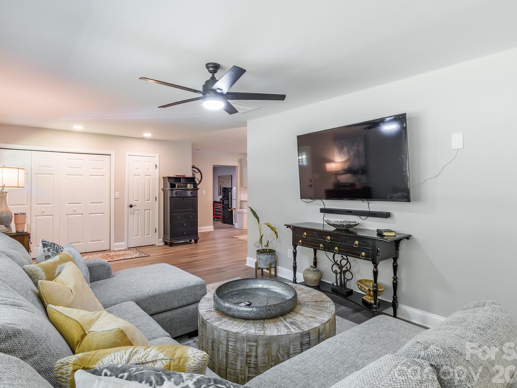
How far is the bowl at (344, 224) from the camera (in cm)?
321.4
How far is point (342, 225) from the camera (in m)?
3.156
